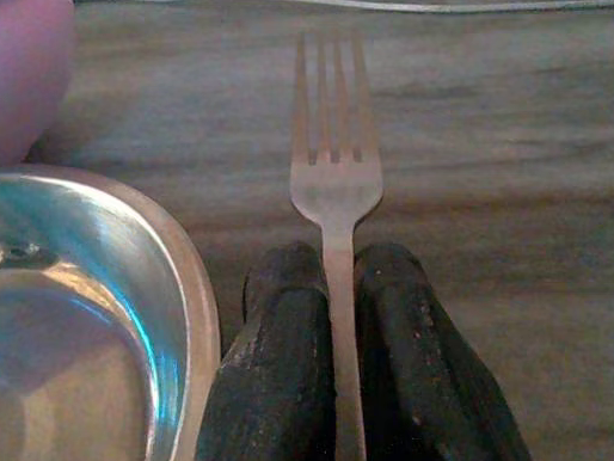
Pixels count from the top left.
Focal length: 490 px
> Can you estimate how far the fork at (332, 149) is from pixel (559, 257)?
6.8 centimeters
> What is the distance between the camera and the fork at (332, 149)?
14.6 centimeters
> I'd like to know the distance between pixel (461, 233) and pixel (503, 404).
6.8 centimeters
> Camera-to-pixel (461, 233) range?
12.8 centimeters
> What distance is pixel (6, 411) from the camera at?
10.6 centimeters
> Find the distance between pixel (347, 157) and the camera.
14.2 centimeters
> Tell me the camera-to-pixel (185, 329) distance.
9.4 centimeters
